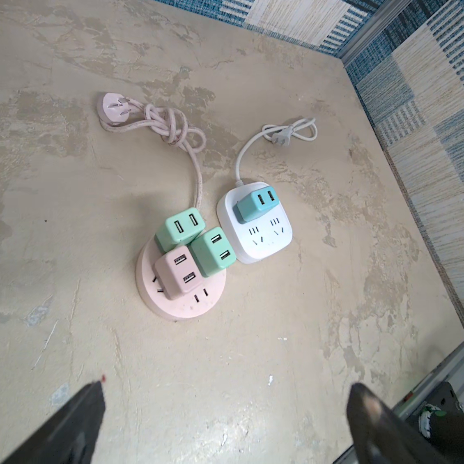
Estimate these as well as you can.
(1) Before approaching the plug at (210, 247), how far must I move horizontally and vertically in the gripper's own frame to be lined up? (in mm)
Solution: left by 14 mm, down by 71 mm
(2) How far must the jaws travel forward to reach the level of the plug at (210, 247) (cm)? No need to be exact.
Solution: about 17 cm
